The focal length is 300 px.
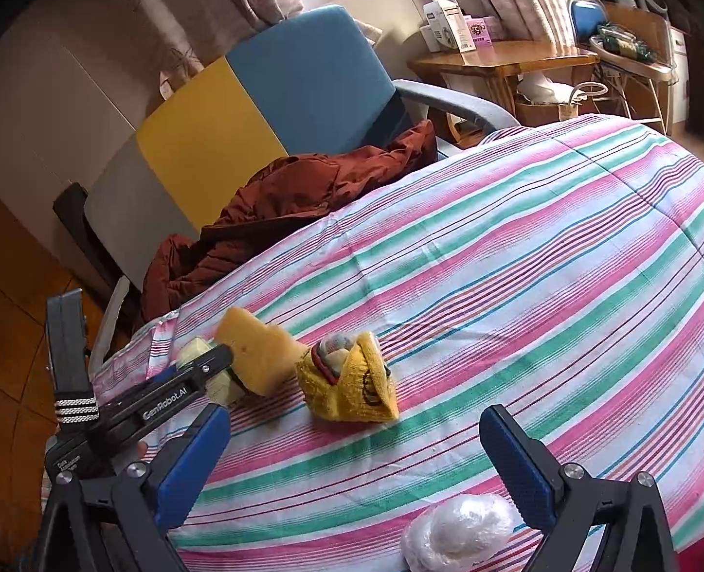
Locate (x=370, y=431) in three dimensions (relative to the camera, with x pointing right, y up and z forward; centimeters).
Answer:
(1.4, -10.4, 19.8)

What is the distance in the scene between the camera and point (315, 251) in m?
0.357

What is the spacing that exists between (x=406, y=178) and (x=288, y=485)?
37.0 cm

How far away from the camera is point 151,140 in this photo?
70.7 centimetres

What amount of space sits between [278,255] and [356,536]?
33.2cm

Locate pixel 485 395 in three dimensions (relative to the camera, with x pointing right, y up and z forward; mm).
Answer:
(91, -72, 179)

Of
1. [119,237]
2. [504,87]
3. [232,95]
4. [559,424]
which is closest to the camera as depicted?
[559,424]

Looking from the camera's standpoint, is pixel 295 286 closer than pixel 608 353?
No

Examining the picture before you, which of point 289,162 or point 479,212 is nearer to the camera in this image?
point 479,212

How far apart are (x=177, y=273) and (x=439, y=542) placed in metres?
0.657

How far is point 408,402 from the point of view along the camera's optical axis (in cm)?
20.1

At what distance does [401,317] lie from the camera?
9.85 inches

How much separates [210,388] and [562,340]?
0.942ft

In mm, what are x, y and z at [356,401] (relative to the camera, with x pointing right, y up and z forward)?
(3, -75, 186)

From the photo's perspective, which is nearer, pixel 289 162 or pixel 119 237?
pixel 289 162

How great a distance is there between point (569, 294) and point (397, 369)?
0.503 feet

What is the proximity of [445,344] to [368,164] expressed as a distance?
36.2 cm

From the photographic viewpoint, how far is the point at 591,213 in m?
0.224

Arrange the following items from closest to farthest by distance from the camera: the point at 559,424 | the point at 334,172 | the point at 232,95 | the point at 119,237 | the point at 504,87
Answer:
the point at 559,424, the point at 334,172, the point at 504,87, the point at 232,95, the point at 119,237

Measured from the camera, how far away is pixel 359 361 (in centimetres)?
19.2

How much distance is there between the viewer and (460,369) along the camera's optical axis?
199mm

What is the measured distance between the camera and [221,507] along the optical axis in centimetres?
19.4

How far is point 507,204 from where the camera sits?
0.276m
